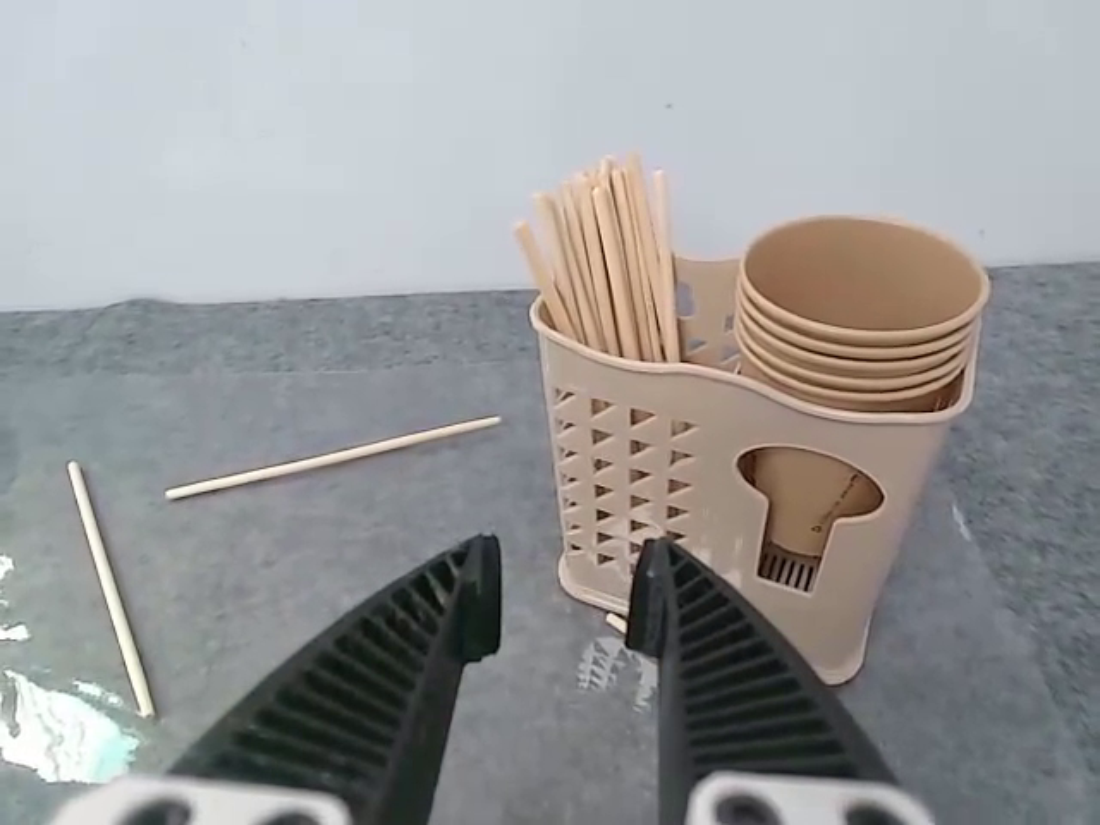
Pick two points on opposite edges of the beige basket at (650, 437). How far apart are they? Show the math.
True size ≈ 13.4 cm
Edges: (545, 390), (907, 519)
Size in pixels = √((907 − 545)² + (519 − 390)²) = 384 px
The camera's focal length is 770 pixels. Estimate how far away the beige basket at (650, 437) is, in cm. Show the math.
Depth = focal length × true size ÷ size in pixels = 770 × 13.4 ÷ 384 = 26.9 cm
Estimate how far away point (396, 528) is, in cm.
41.1
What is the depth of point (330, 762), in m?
0.079
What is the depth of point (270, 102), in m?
0.485
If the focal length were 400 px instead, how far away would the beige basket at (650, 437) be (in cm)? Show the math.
Depth = focal length × true size ÷ size in pixels = 400 × 13.4 ÷ 384 = 14.0 cm
